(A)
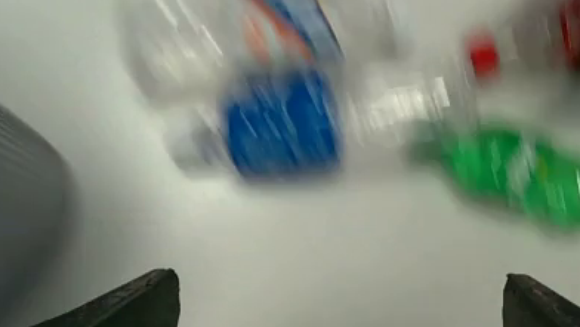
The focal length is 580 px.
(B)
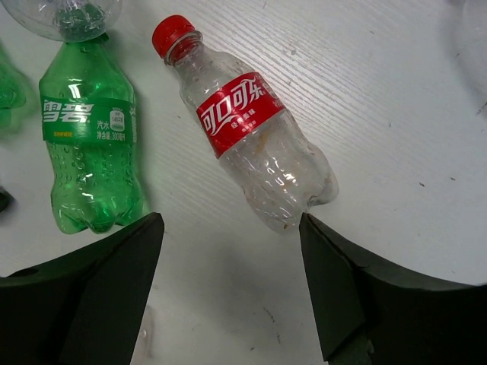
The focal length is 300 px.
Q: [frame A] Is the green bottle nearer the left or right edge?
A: Right
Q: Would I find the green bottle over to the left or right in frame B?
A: Left
